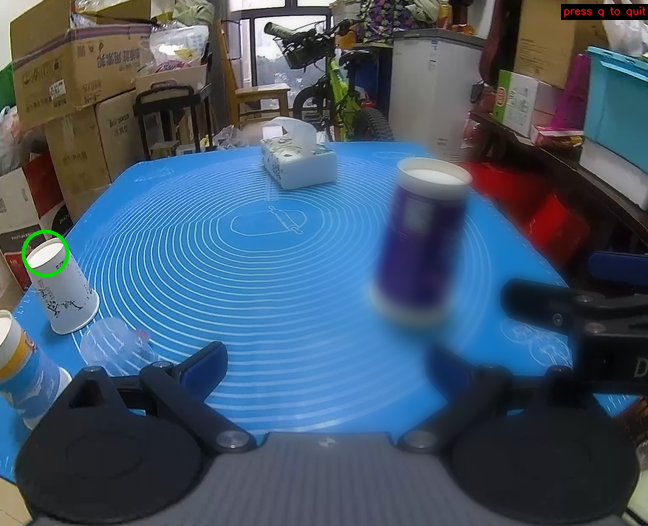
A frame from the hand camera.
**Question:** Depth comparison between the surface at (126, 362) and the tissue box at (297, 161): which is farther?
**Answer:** The tissue box at (297, 161) is farther.

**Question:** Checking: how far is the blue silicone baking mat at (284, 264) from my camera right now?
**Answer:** The camera is 0.327 m from the blue silicone baking mat at (284, 264).

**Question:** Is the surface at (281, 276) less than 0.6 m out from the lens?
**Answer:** Yep

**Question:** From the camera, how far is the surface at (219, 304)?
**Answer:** Roughly 0.281 m from the viewpoint.

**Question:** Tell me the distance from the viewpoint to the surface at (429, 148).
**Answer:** The depth is 1.431 m.

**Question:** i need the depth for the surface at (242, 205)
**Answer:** Around 0.435 m.

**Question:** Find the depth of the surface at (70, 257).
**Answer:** About 0.236 m.

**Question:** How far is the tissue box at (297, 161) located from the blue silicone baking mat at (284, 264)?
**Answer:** Around 0.192 m, point to point.

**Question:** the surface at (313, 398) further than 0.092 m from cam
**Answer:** Yep

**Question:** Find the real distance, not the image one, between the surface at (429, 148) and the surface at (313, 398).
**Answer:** Around 1.482 m, point to point.

